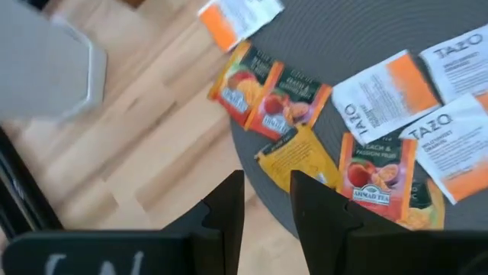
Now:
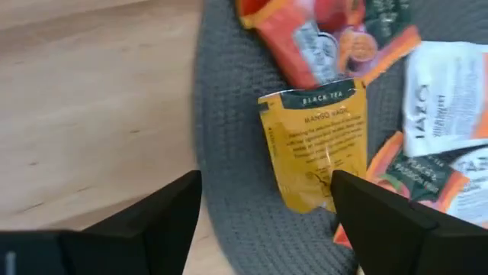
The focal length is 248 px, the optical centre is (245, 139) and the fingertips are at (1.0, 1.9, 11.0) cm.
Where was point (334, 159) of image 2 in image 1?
[296, 166]
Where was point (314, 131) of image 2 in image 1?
[281, 158]
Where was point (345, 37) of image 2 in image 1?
[285, 111]
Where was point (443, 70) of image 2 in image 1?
[355, 92]
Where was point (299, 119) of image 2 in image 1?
[272, 157]
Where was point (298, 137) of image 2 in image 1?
[275, 164]
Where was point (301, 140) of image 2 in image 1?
[276, 165]
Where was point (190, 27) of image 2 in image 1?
[230, 138]
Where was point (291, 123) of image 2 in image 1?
[270, 160]
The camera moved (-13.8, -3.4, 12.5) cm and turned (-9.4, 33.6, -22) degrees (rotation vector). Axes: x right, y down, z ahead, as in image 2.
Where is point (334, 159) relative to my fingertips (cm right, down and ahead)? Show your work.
Match in image 1: (296, 166)
Lens distortion: small
With the camera's turn undone = (296, 166) rotated by (9.4, -33.6, 22) degrees = (142, 114)
Parallax in x = 142 − 334 = -192 px
Pixels from centre = 142 − 245 = -103 px
Depth = (focal length × move right − pixels from centre × move ahead) / parallax = (248 × (-13.8) − (-103) × 12.5) / (-192) = (-3422.4 − (-1287.5)) / (-192) = -2134.9 / (-192) = 11.1 cm
Right of the camera = (x − centre x) × depth / focal length = (334 − 245) × 11.1 / 248 = 4.0 cm
Down from the camera = (y − centre y) × depth / focal length = (159 − 139) × 11.1 / 248 = 0.9 cm
From the fingertips = (right, down, depth) − fingertips = (4.0, 0.9, 11.1) − (1.0, 1.9, 11.0) = (3.0, -1.0, 0.1) cm
Between the fingers? maybe
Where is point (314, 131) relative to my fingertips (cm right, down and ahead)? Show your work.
Match in image 1: (281, 158)
Lens distortion: small
With the camera's turn undone = (281, 158) rotated by (9.4, -33.6, 22) degrees = (129, 100)
Parallax in x = 129 − 314 = -185 px
Pixels from centre = 129 − 245 = -116 px
Depth = (focal length × move right − pixels from centre × move ahead) / parallax = (248 × (-13.8) − (-116) × 12.5) / (-185) = (-3422.4 − (-1450)) / (-185) = -1972.4 / (-185) = 10.7 cm
Right of the camera = (x − centre x) × depth / focal length = (314 − 245) × 10.7 / 248 = 3.0 cm
Down from the camera = (y − centre y) × depth / focal length = (131 − 139) × 10.7 / 248 = -0.3 cm
From the fingertips = (right, down, depth) − fingertips = (3.0, -0.3, 10.7) − (1.0, 1.9, 11.0) = (2.0, -2.2, -0.3) cm
Between the fingers? no
